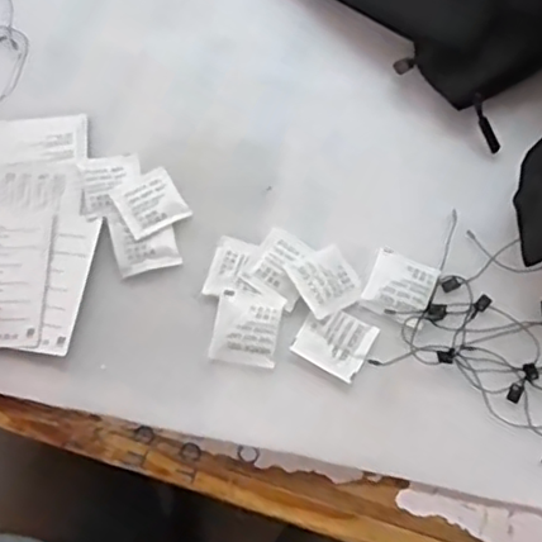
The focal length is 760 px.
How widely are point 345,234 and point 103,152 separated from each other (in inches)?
6.82

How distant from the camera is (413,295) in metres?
0.466

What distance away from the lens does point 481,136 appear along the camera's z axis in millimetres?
495

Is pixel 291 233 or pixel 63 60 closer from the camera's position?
pixel 291 233

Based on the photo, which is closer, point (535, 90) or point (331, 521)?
point (331, 521)

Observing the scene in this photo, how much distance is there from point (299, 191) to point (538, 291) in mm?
162

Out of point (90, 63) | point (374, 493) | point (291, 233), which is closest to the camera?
point (374, 493)

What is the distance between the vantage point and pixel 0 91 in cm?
54.1

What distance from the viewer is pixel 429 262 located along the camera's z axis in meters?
0.476

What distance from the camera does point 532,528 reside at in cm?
42.8

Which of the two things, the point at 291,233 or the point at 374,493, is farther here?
the point at 291,233

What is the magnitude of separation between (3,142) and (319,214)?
0.223 meters

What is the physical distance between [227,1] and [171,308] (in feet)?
0.777

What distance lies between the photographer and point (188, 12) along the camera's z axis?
0.555m

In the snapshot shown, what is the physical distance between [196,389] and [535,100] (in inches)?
11.28

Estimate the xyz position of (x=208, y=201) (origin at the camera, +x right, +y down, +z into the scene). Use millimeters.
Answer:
(-41, -45, 498)

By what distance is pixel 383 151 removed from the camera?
0.501 m

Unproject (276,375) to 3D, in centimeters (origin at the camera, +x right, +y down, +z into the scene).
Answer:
(0.4, 6.2, 45.3)

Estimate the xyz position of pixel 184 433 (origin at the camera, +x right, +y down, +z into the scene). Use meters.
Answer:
(-0.051, 0.096, 0.455)

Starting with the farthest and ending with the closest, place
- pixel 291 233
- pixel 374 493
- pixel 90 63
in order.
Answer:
pixel 90 63
pixel 291 233
pixel 374 493

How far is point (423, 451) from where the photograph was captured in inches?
17.39

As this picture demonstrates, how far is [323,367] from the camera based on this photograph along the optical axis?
0.449 meters

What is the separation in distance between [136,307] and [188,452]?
9.4 cm
